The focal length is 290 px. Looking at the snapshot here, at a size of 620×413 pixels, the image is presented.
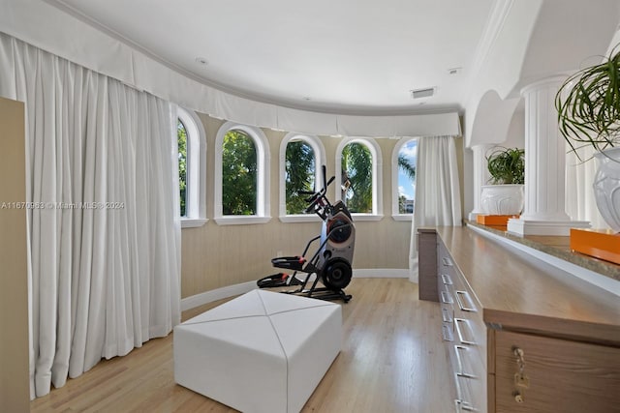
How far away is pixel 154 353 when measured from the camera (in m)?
2.26

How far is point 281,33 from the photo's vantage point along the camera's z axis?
2.30 m

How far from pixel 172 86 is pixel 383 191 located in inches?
124

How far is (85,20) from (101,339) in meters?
2.32

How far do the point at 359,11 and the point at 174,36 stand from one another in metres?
1.49

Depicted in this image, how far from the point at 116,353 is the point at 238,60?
269cm

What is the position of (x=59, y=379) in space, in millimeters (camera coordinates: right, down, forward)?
(-1591, 1102, 1830)

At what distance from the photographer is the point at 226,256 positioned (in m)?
3.57

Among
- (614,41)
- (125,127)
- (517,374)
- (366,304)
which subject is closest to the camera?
(517,374)

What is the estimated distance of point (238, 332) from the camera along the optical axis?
1708mm

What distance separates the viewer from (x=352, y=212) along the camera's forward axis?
15.3 feet

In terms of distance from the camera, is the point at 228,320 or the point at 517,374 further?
the point at 228,320

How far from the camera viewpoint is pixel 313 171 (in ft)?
14.7

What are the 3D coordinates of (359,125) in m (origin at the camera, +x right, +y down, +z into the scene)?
(0.72, -1.18, 4.17)

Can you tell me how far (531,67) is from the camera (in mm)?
1537

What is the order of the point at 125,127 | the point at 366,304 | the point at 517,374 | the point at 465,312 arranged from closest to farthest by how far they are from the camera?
the point at 517,374 < the point at 465,312 < the point at 125,127 < the point at 366,304

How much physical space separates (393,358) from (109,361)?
211 cm

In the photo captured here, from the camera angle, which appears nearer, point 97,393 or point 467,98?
point 97,393

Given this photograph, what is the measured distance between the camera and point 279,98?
373 centimetres

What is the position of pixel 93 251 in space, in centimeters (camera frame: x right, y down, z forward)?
(-154, 32, 205)

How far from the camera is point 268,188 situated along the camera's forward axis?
13.1 feet

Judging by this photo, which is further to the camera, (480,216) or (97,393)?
(480,216)

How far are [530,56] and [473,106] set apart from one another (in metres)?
1.68
